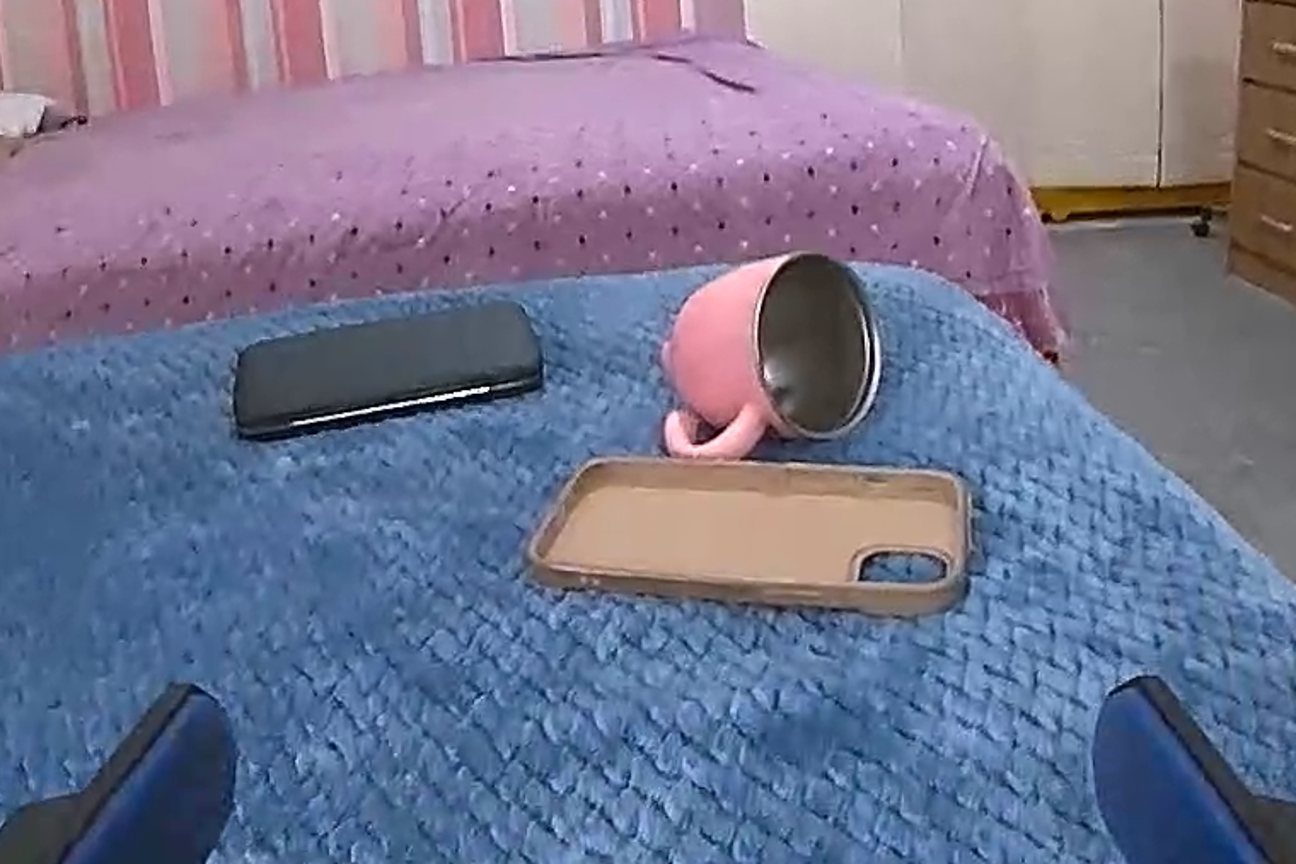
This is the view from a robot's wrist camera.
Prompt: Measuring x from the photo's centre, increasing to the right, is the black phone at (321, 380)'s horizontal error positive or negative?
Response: negative

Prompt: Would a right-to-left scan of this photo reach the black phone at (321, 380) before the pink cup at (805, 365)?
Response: no

